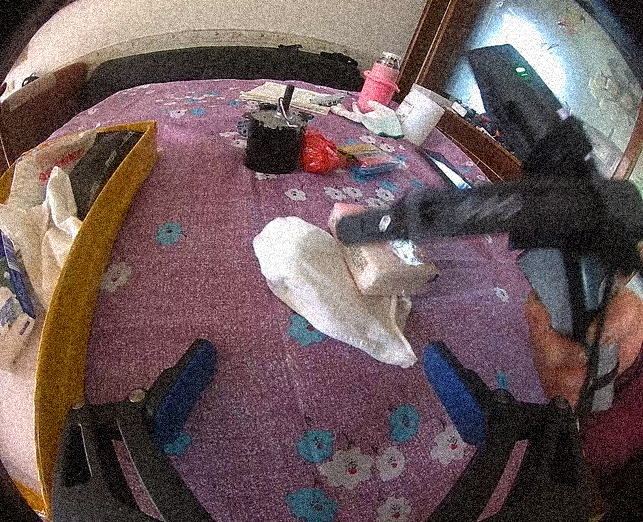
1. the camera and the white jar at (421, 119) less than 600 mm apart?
Yes.
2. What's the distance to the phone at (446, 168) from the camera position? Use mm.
390 mm.
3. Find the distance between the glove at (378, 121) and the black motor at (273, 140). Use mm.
301 mm.
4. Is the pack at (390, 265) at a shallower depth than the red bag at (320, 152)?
Yes.
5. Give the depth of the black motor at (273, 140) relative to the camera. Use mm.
199 mm.
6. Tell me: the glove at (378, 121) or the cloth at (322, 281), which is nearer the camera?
The cloth.
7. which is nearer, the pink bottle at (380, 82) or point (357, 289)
Point (357, 289).
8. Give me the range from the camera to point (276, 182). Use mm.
219 mm.
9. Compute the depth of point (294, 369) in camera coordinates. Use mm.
117 mm.
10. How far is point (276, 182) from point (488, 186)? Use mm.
188 mm.
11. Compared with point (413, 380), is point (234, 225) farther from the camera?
Yes.
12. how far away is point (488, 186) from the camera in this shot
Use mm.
69 mm.
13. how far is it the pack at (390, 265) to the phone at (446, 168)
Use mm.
372 mm.
